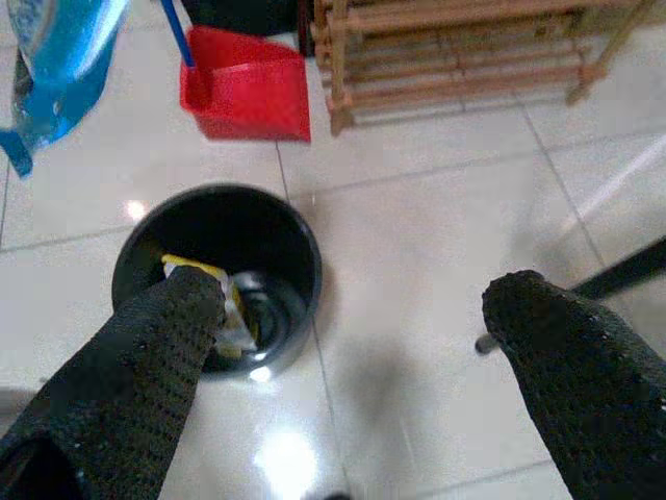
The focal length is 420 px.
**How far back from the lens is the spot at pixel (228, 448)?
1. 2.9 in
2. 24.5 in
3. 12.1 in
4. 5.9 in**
2.

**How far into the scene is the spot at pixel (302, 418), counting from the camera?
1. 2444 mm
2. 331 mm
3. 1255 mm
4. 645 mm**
4.

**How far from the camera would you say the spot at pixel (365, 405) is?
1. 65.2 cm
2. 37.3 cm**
1.

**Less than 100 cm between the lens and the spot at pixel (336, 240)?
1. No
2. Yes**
2.

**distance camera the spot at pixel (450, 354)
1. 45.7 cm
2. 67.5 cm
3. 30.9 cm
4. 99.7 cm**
2.

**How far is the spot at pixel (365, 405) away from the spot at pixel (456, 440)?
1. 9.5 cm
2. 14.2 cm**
2.

